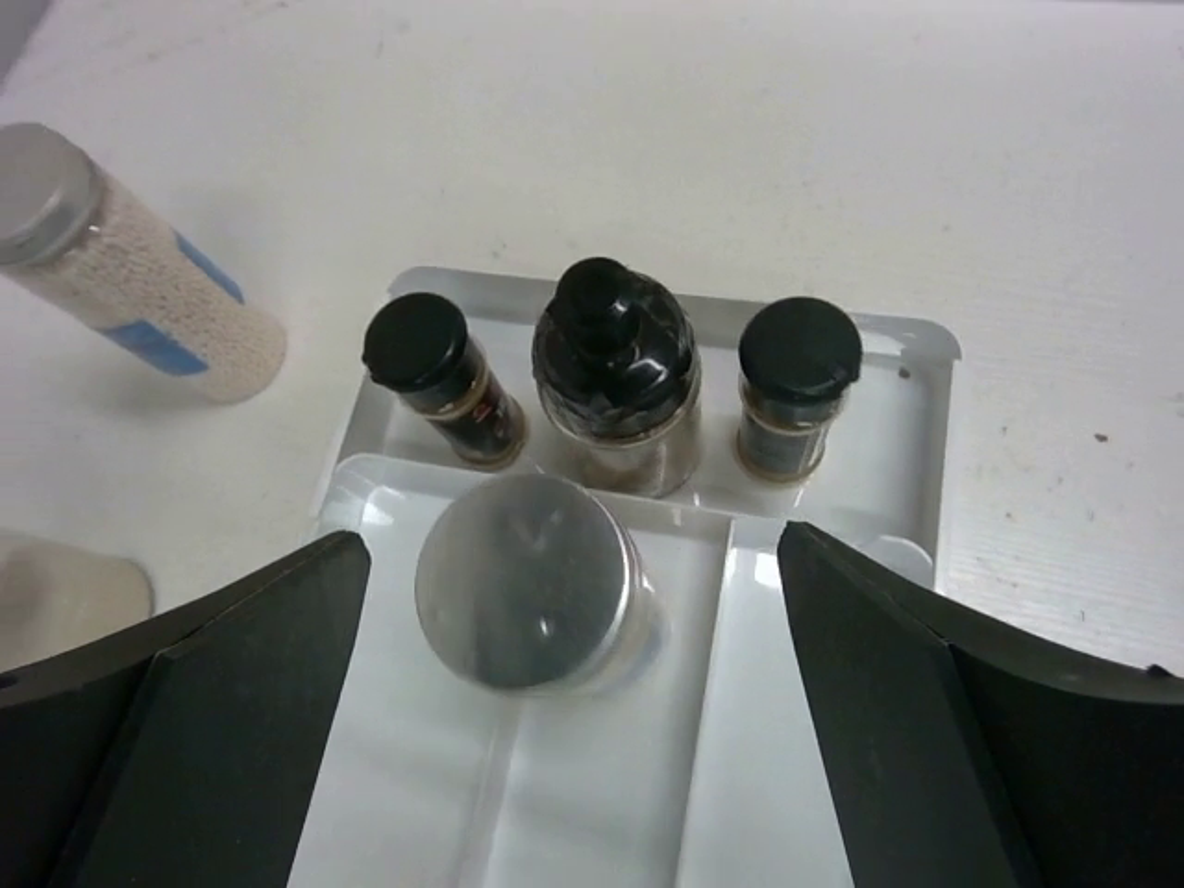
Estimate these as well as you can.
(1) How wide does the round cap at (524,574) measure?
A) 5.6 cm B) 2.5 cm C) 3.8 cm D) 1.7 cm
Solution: A) 5.6 cm
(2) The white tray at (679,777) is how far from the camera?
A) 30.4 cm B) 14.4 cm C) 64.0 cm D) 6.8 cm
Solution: A) 30.4 cm
